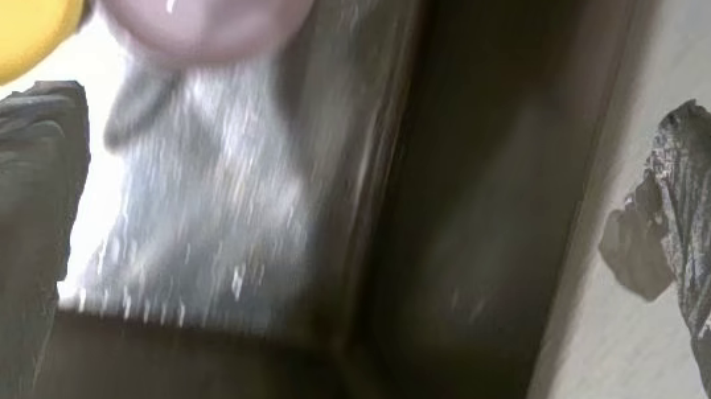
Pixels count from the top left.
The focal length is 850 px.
Q1. How much distance separates the camera from the spot at 624,360? I need it in centimetres.
A1. 32.4 cm

Q2. How far back from the lens is the spot at 575,389? I need it in centimetres.
A2. 32.1 cm

Q3. please estimate depth for the spot at 243,79
I need it in centimetres.
A3. 47.0 cm

Q4. What's the distance to the spot at 543,49 from the camera position? I need it in centimetres.
A4. 35.4 cm

Q5. Can you tell how far the spot at 480,77 is from the camera? I need it in centimetres.
A5. 40.3 cm

Q6. Estimate depth: the spot at 338,119. I need it in centimetres.
A6. 48.3 cm

